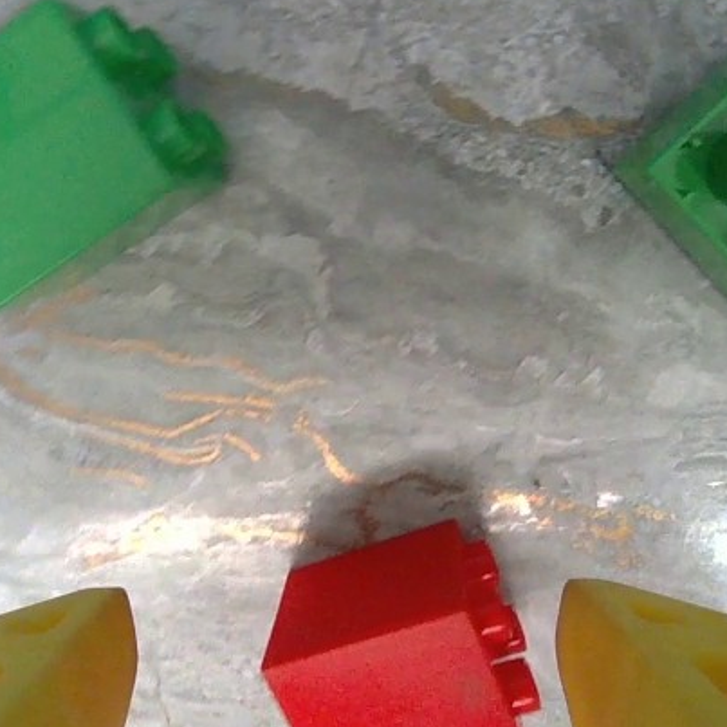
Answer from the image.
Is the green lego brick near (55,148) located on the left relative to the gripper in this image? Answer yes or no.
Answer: yes
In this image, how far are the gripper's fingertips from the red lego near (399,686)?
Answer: It's 4 centimeters.
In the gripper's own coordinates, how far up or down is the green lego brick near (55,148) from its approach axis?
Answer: Move the gripper 6 centimeters up.
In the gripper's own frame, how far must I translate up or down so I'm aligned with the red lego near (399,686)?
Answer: It's 3 centimeters down.
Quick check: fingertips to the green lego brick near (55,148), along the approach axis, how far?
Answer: 4 centimeters.
